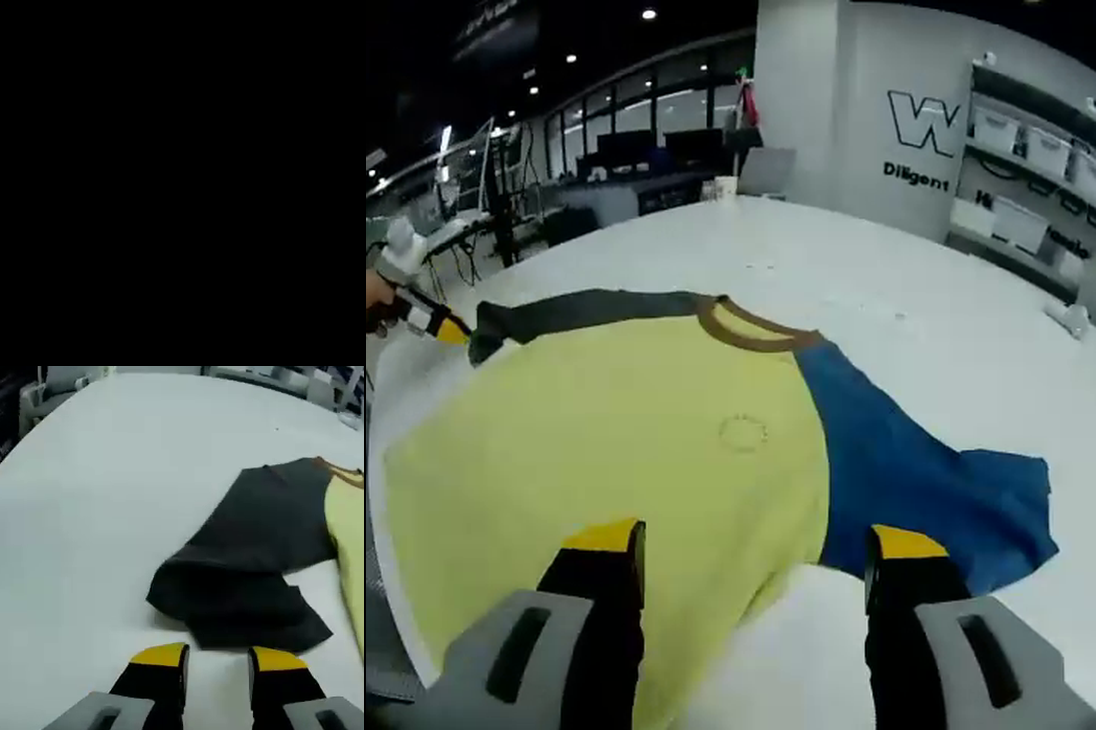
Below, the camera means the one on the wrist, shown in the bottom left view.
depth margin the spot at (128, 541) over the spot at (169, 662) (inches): 3.3
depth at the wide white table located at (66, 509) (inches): 7.5
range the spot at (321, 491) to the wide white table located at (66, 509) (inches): 11.7
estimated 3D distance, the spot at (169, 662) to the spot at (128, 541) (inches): 4.2
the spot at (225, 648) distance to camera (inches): 5.0
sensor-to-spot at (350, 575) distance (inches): 6.2
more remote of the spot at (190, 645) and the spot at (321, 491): spot at (321, 491)
